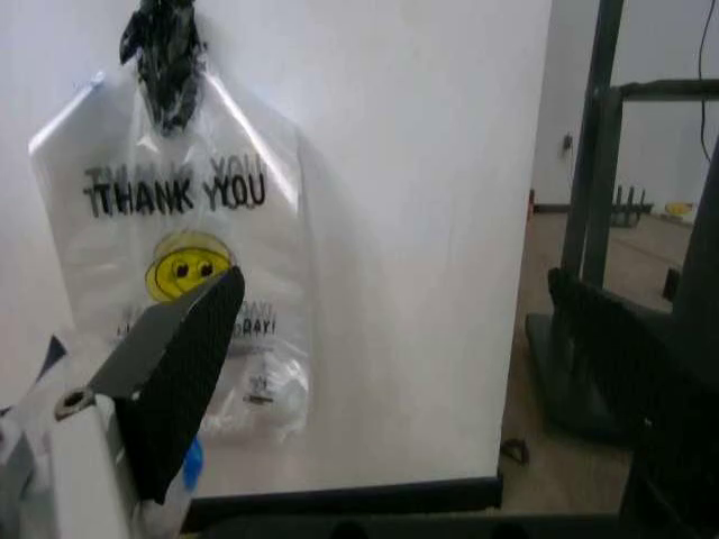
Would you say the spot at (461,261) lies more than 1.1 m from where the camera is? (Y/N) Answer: N
